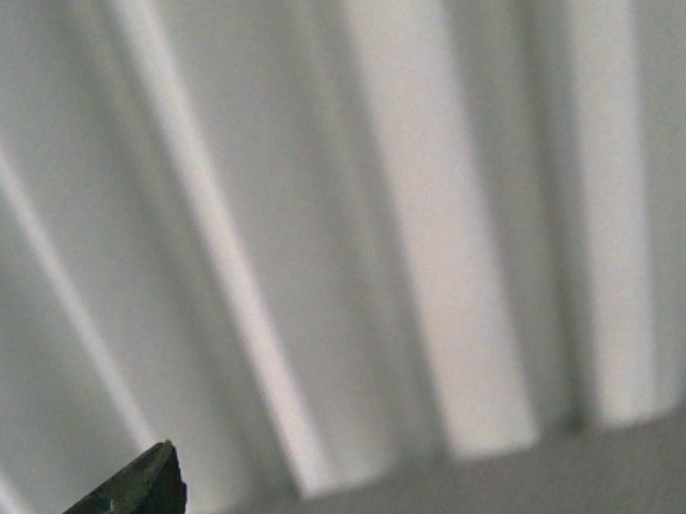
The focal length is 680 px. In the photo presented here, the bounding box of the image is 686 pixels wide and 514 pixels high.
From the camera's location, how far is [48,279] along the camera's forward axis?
584 millimetres

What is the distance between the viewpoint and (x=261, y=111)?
21.56 inches

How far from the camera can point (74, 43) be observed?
55.2cm

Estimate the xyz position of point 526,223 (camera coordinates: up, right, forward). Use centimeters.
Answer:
(3.0, 16.9, 61.6)

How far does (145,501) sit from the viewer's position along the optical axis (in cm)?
8.6

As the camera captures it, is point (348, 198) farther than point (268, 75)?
Yes

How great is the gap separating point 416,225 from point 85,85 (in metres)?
0.29

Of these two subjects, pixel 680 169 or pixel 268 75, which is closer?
pixel 268 75

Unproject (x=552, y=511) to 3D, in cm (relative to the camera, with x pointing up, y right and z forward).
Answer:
(-21.8, 17.9, 55.3)

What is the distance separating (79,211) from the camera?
0.58m

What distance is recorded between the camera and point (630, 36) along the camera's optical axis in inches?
19.49

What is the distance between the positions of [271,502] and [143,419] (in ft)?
0.49

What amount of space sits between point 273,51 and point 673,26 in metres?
0.31

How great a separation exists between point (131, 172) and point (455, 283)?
293 mm

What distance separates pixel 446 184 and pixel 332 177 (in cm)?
10.5

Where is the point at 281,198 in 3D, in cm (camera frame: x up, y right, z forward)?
(4.8, -5.0, 57.6)

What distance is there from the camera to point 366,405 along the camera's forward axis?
679 mm

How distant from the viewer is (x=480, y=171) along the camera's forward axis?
1.781 feet

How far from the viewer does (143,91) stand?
1.814 ft

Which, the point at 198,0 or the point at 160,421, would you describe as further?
the point at 160,421

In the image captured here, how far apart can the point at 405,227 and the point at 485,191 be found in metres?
0.07

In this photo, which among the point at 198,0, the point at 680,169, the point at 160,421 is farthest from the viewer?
the point at 160,421

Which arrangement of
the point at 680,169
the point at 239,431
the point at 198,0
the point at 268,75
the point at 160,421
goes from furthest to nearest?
the point at 239,431, the point at 160,421, the point at 680,169, the point at 268,75, the point at 198,0
